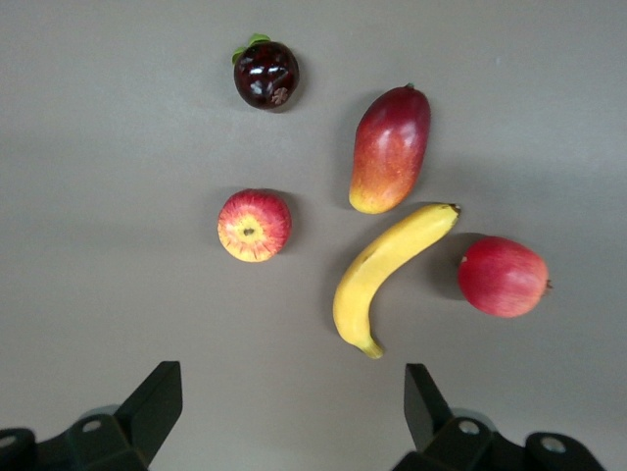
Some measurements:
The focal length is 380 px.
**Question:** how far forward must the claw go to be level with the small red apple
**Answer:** ~20.0 cm

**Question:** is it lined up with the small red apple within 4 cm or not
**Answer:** nope

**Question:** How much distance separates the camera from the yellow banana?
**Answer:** ~38.8 cm

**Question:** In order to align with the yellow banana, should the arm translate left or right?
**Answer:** right

